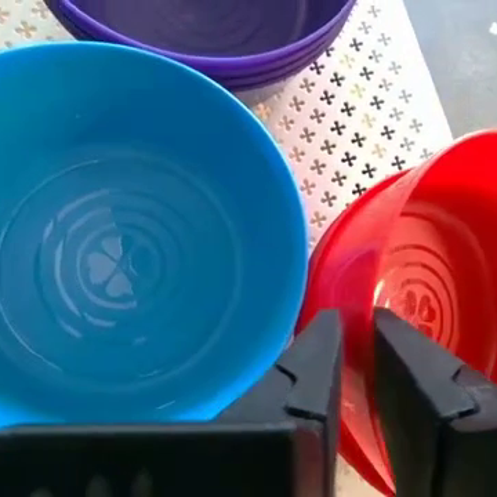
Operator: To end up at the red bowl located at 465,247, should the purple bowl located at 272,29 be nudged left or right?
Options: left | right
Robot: right
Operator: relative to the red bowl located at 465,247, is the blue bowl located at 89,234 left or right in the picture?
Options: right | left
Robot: left
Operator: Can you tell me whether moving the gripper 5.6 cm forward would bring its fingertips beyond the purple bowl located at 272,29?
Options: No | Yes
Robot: No
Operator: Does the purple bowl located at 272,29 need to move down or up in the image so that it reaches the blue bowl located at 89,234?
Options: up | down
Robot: down
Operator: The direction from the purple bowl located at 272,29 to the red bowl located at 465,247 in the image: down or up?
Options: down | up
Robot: down
